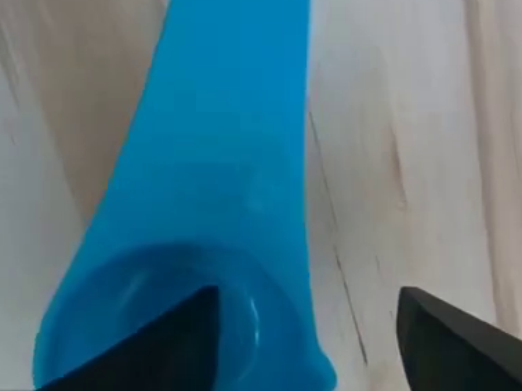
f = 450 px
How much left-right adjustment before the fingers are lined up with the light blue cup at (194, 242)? 26 millimetres left, roughly.
